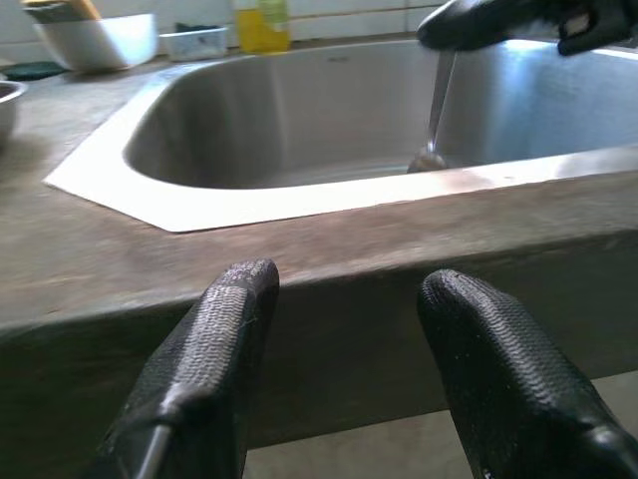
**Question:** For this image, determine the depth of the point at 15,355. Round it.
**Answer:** about 11 cm

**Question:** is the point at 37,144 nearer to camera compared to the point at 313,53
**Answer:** yes

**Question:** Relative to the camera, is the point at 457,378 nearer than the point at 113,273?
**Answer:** yes

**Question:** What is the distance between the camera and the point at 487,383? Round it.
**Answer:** about 7 cm

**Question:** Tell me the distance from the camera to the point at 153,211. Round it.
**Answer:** about 16 cm

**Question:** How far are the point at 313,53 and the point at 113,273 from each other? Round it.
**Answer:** about 50 cm

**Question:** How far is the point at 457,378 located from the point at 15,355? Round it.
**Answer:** about 11 cm

